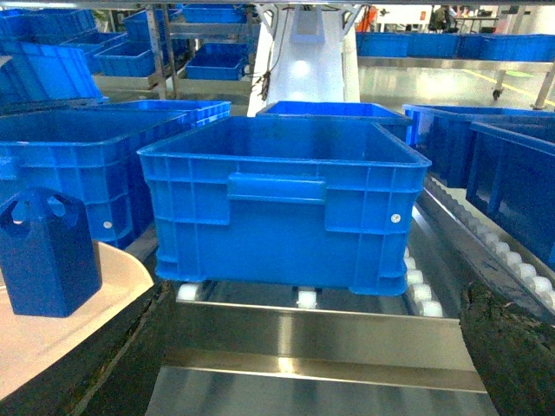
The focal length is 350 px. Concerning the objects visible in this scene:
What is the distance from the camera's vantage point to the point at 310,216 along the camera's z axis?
38.6 centimetres

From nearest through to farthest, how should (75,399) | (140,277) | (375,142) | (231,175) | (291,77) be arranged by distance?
(75,399)
(140,277)
(231,175)
(375,142)
(291,77)

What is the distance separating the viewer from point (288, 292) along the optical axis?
438 mm

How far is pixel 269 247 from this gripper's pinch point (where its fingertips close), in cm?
30.8

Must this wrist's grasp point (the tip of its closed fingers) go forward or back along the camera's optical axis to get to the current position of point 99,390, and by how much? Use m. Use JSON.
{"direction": "back", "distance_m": 0.034}

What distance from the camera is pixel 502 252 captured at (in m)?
0.547

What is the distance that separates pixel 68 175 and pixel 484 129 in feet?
2.390

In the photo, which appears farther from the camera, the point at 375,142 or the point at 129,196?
the point at 375,142

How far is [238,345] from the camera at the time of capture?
1.263ft

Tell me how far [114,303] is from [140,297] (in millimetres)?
221

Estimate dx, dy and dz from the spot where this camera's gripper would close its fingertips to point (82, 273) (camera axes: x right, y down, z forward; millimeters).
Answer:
(-169, 24, 179)

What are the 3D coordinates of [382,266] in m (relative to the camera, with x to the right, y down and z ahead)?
(0.117, 0.059, 0.404)

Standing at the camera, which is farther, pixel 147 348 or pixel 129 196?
pixel 129 196

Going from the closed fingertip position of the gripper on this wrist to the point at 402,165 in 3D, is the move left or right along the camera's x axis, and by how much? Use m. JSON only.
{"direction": "right", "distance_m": 0.114}

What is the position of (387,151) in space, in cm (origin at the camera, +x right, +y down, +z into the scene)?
(16.2, -10.0, 53.6)

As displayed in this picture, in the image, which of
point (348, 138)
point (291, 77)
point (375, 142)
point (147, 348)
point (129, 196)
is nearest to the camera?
point (147, 348)

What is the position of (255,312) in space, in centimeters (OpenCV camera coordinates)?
(-2.8, 10.1, 36.3)

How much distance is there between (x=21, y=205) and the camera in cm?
24.6

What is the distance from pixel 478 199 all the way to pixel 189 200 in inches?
24.15

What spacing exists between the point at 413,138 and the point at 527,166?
51.5 cm

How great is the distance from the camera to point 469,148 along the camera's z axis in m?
0.767

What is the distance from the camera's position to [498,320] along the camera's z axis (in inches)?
3.27

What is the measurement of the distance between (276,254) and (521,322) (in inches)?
13.25

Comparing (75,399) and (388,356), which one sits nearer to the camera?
(75,399)

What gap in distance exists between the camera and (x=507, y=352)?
0.080 meters

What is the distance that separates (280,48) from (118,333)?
152.9cm

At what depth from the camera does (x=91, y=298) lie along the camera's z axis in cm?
28.7
